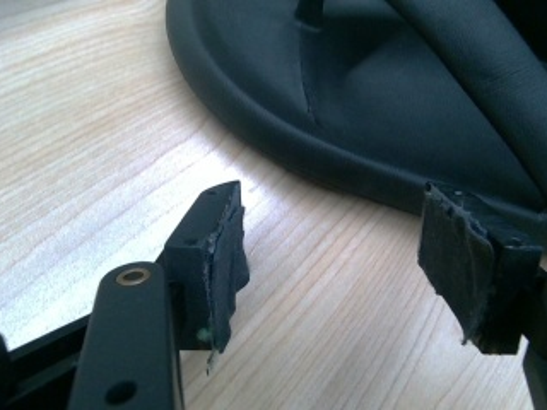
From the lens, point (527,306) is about 70 millimeters away.
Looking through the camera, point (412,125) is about 144 millimeters away.
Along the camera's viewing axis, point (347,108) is 142 millimeters out.
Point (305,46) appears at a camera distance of 152 millimeters.
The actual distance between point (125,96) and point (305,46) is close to 74 millimeters.
